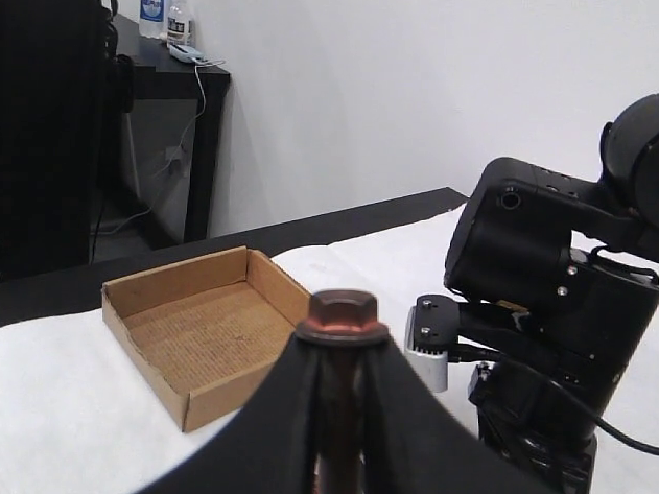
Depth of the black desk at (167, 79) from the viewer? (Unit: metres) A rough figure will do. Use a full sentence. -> The black desk at (167, 79) is at a depth of 1.31 m.
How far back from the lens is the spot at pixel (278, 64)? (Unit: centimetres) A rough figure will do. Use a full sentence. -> The z-distance from the camera to the spot at pixel (278, 64) is 124 cm.
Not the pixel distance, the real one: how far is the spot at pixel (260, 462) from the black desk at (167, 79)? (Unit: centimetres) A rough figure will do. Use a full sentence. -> Measured point to point, the spot at pixel (260, 462) and the black desk at (167, 79) are 138 cm apart.
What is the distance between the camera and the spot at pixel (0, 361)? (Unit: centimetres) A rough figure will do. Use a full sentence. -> From the lens, the spot at pixel (0, 361) is about 41 cm away.
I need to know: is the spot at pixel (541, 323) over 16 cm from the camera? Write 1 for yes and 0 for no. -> 1
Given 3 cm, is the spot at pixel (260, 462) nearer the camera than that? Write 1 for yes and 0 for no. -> 0
